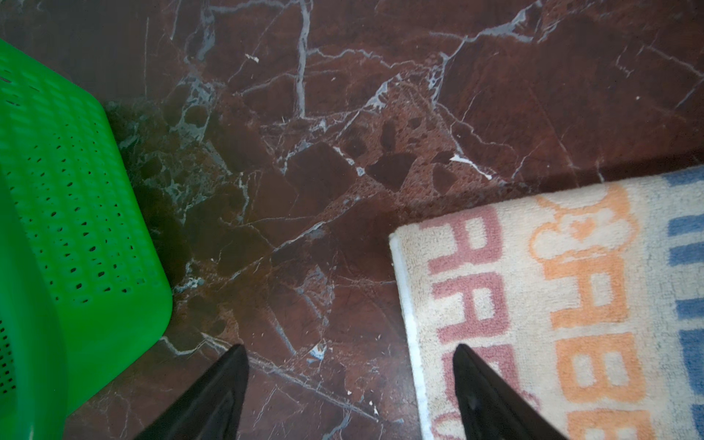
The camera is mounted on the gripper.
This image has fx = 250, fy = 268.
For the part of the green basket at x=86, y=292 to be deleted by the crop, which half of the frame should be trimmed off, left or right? left
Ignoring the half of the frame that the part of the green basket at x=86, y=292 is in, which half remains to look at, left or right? right
